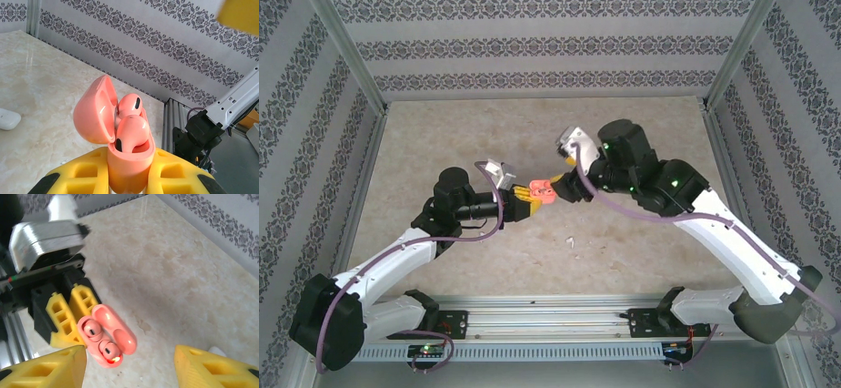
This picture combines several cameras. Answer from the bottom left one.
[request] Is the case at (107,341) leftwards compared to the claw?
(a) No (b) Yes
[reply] (b)
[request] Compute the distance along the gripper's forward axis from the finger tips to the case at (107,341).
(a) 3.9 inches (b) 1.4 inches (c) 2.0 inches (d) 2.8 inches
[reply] (c)
